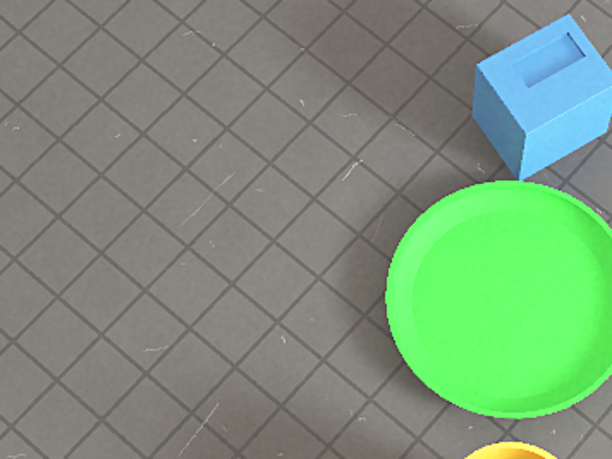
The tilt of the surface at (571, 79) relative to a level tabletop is 1°.
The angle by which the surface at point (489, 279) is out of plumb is 90°.
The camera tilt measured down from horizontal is 68°.
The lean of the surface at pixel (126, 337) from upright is 90°.
